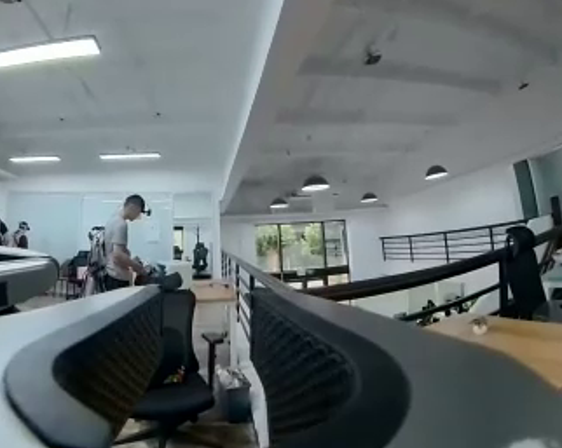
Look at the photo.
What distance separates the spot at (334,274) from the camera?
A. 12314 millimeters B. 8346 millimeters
B.

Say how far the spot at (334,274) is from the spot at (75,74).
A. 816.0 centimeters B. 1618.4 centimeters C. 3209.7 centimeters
A.

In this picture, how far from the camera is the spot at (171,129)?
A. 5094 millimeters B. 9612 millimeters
A.

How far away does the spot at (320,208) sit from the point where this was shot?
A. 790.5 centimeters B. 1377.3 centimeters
A.

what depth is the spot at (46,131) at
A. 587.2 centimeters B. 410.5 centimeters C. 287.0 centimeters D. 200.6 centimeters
B.

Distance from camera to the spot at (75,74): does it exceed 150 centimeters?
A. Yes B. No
A.

